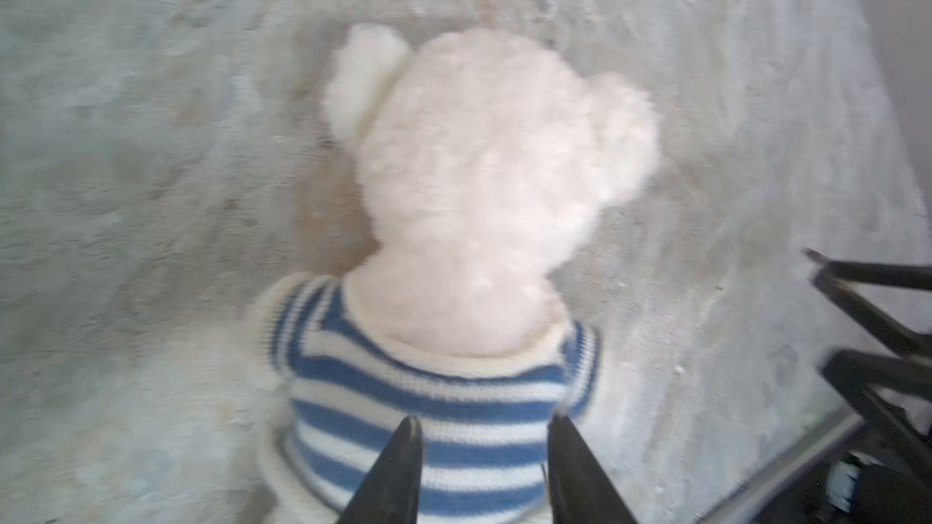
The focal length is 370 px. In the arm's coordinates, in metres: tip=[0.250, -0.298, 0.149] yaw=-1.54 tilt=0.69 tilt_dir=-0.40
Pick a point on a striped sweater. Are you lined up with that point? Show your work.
Striped sweater: pixel (354, 390)
Going straight down, the gripper lands at: (443, 392)
Offset right in the image ~ -0.030 m
Offset up in the image ~ 0.000 m
Image right, in the arm's axes = (cos(yaw), sin(yaw)) = (cos(-1.54), sin(-1.54)) = (0.031, -1.000)
Image up, in the arm's axes = (-sin(yaw), cos(yaw)) = (1.000, 0.031)
Move = offset right * image right + offset up * image up = -0.030 * (0.031, -1.000) + 0.000 * (1.000, 0.031) = (-0.001, 0.030) m
Goal = tip + move = (0.250, -0.298) + (-0.001, 0.030) = (0.249, -0.268) m
Distance to move = sqrt((-0.001)**2 + 0.030**2) = 0.030 m
Lined up (within 0.02 m)? 0.030 >= 0.02, so no
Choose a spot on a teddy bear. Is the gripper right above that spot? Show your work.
Teddy bear: pixel (497, 149)
Going straight down, the gripper lands at: (443, 392)
Offset right in the image ~ 0.021 m
Offset up in the image ~ 0.086 m
Image right, in the arm's axes = (cos(yaw), sin(yaw)) = (cos(-1.54), sin(-1.54)) = (0.031, -1.000)
Image up, in the arm's axes = (-sin(yaw), cos(yaw)) = (1.000, 0.031)
Move = offset right * image right + offset up * image up = 0.021 * (0.031, -1.000) + 0.086 * (1.000, 0.031) = (0.087, -0.018) m
Goal = tip + move = (0.250, -0.298) + (0.087, -0.018) = (0.337, -0.316) m
Distance to move = sqrt(0.087**2 + (-0.018)**2) = 0.089 m
Lined up (within 0.02 m)? 0.089 >= 0.02, so no
